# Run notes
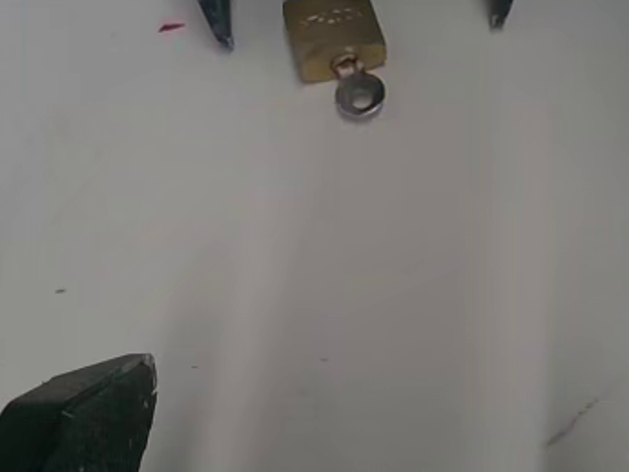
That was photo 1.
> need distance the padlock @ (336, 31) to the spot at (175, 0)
5.2 cm
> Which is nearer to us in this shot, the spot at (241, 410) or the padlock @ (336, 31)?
the spot at (241, 410)
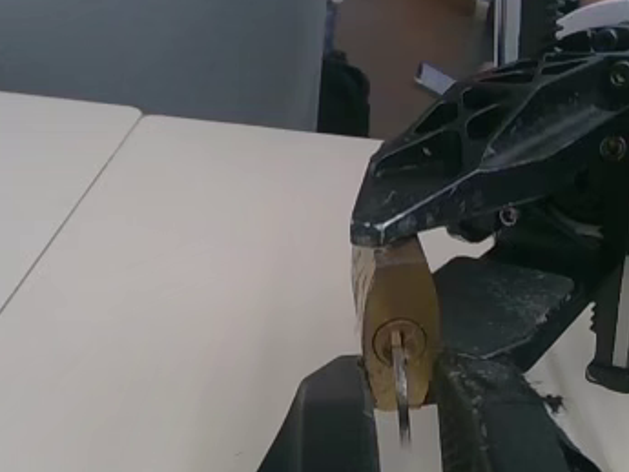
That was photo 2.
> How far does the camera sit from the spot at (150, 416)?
32.0 cm
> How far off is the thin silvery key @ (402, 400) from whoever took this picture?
10.7 cm
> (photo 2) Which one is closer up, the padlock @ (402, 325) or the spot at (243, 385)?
the padlock @ (402, 325)
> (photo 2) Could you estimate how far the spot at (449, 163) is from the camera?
13.0 cm
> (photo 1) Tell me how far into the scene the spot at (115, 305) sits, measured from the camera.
16.1 cm
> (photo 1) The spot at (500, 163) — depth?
17.1 cm
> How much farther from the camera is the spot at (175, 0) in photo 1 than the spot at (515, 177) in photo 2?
8.1 cm
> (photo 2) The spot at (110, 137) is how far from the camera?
56.2 cm
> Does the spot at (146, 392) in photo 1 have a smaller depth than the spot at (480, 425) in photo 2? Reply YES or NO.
NO
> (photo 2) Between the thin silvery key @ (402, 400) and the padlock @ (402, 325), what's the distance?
1.2 cm
